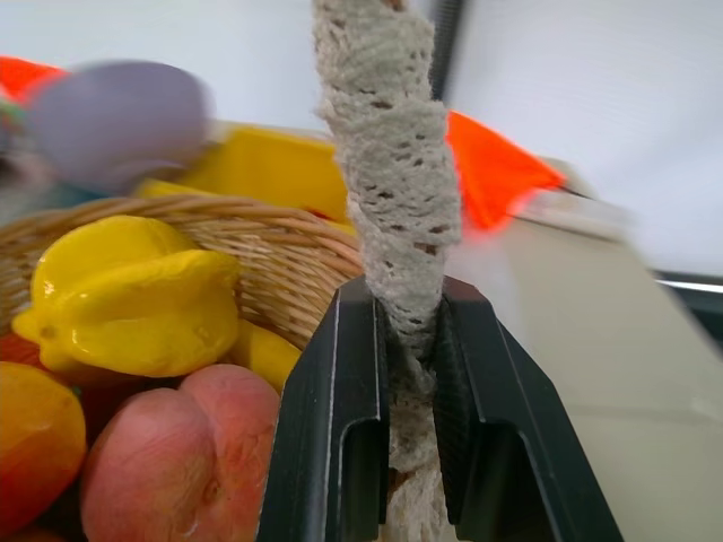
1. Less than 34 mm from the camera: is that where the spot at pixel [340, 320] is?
No.
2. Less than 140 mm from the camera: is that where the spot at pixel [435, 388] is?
Yes.
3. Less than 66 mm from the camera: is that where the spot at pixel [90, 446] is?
No.
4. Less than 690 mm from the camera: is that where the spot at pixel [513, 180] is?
Yes.
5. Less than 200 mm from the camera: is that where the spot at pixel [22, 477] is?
Yes.
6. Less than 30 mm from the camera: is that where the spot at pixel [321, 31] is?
No.
